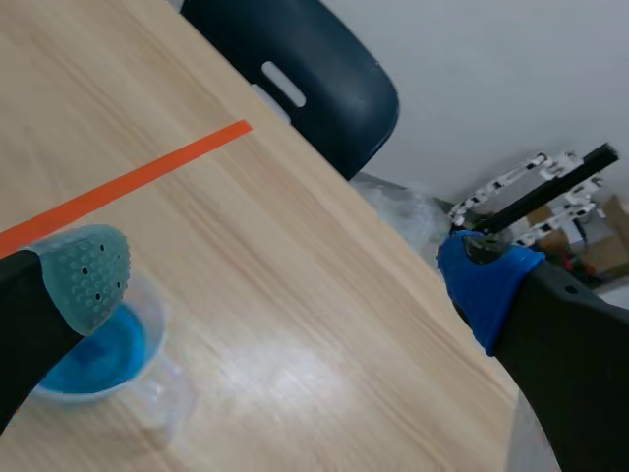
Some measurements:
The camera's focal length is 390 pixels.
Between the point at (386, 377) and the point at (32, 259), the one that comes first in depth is the point at (32, 259).
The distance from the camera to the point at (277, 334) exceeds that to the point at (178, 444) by 3.6 inches.
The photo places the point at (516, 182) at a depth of 67.3 inches.
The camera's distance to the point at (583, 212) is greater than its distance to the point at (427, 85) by 11.6 inches.
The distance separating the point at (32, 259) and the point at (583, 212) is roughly 76.0 inches.
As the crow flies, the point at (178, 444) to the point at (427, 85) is 51.5 inches.
